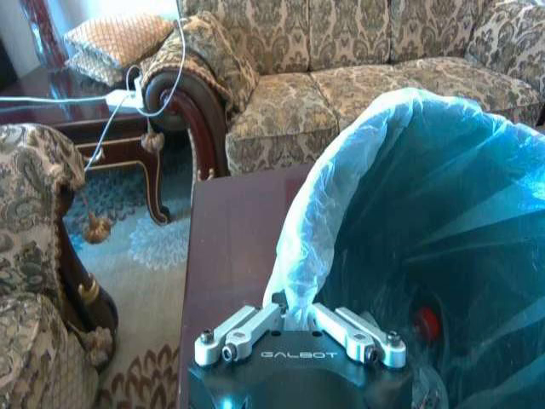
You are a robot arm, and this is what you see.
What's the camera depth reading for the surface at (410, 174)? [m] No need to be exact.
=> 0.3 metres
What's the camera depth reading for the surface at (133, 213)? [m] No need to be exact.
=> 1.6 metres
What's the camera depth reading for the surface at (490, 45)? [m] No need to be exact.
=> 1.7 metres
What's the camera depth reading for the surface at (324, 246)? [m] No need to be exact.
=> 0.2 metres
